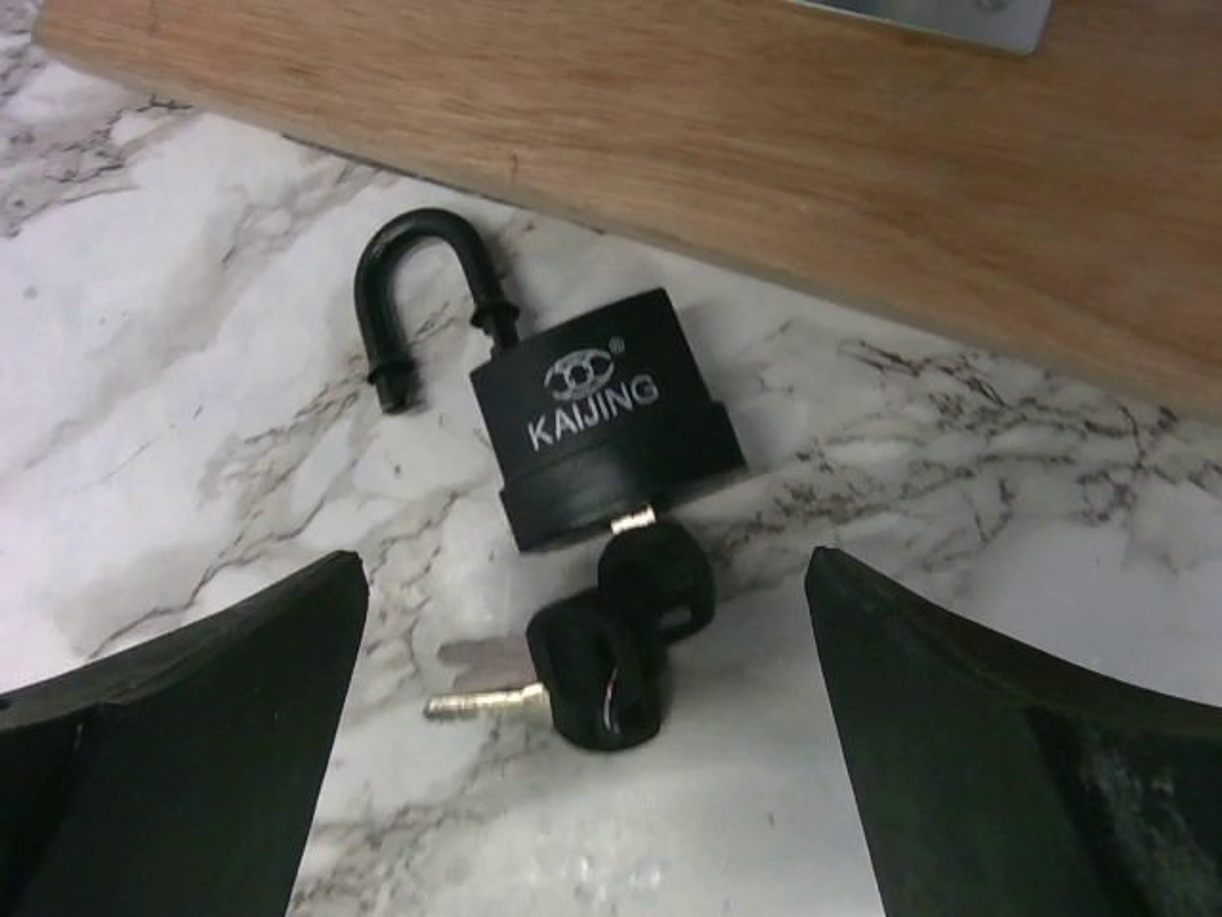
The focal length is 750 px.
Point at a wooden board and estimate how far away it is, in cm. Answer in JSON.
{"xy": [1024, 209], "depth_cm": 17.2}
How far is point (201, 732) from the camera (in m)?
0.088
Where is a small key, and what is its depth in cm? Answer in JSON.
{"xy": [655, 568], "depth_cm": 17.0}
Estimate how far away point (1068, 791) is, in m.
0.062
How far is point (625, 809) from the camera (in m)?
0.189
